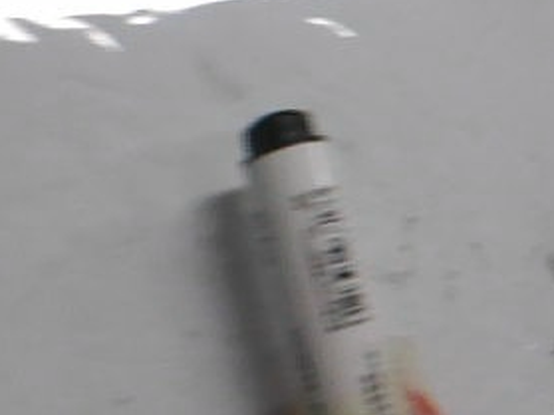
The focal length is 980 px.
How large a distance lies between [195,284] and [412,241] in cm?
4.7

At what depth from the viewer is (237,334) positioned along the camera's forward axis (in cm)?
19.2

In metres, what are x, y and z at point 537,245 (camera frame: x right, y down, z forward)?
(0.058, 0.008, 0.215)

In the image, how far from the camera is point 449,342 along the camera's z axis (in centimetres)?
20.4

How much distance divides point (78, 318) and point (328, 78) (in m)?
0.072

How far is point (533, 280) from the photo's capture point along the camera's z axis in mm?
213

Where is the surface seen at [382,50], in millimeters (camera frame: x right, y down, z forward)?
(23, -34, 214)

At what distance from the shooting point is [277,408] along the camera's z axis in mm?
191

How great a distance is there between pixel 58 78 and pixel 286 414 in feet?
0.255

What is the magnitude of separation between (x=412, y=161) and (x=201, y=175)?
4.6cm

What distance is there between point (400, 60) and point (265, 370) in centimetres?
7.4

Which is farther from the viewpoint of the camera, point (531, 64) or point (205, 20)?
point (531, 64)

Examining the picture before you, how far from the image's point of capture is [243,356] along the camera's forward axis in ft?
0.626

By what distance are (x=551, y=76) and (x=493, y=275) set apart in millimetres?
51

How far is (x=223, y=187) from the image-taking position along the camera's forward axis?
0.197 m

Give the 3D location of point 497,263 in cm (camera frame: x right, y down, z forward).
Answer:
(4.8, 1.2, 21.1)

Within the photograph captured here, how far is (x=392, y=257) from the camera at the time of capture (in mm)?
205

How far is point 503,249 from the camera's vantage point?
0.212m

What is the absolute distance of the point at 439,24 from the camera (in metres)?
0.220
